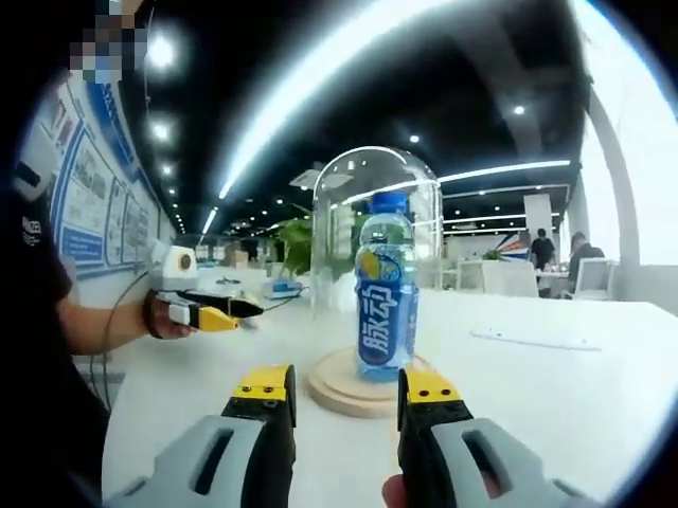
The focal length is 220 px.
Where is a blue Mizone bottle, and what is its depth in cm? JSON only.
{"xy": [387, 293], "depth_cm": 21.1}
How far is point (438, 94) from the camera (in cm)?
188.1
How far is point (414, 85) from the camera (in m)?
1.816
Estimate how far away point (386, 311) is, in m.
0.213
